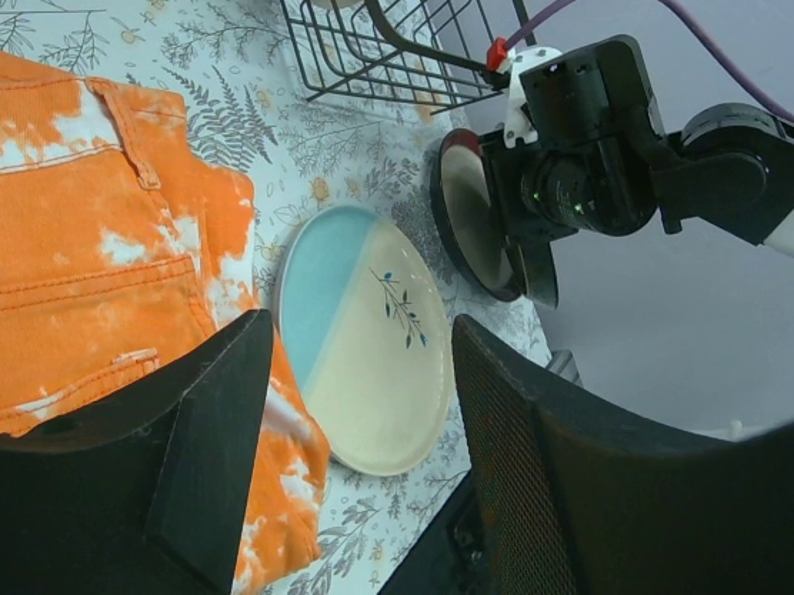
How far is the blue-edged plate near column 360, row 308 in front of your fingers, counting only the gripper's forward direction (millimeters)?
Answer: Around 166 mm to go.
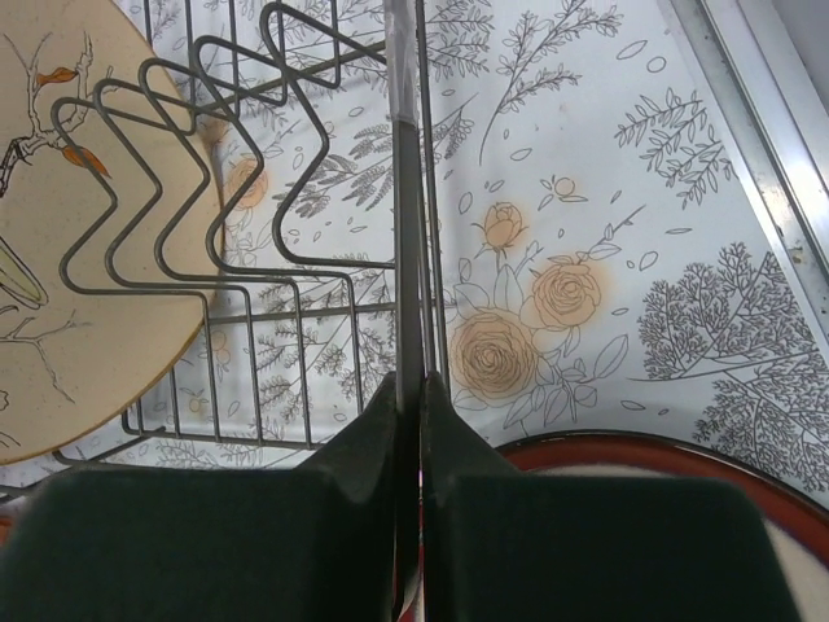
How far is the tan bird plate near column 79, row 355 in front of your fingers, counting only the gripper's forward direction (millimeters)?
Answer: Around 57 mm to go.
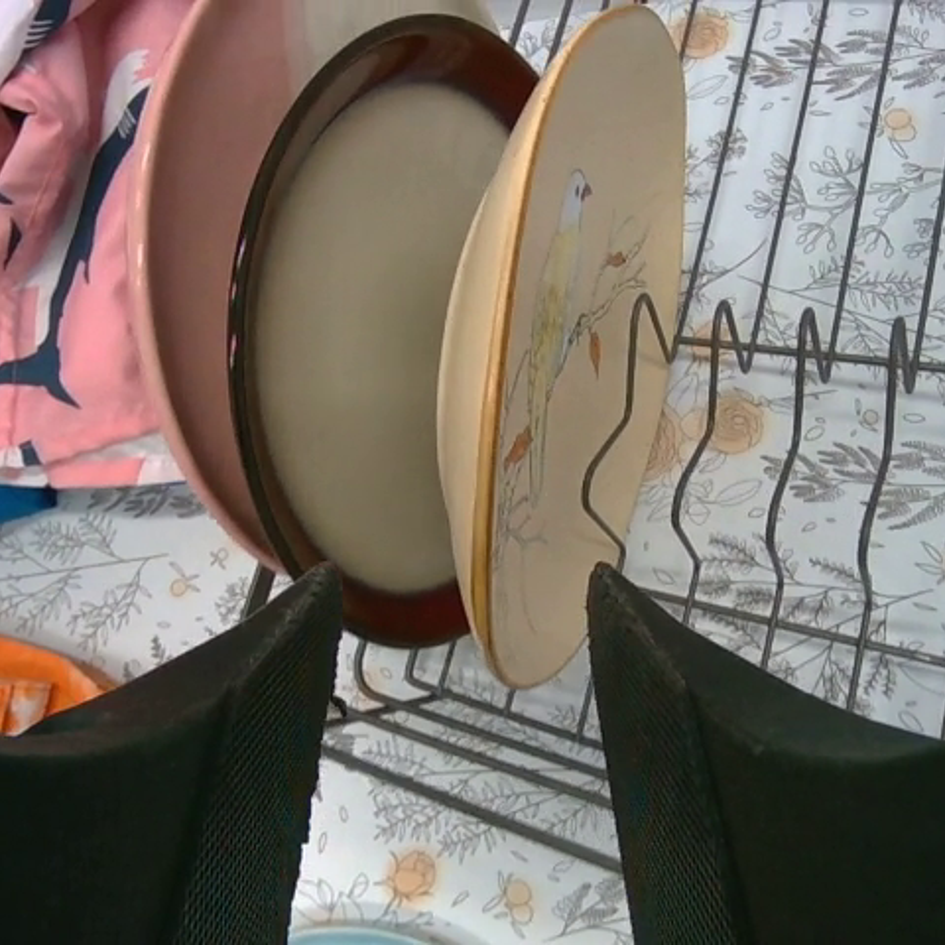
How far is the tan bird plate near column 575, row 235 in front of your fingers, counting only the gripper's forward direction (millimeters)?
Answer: Around 129 mm to go.
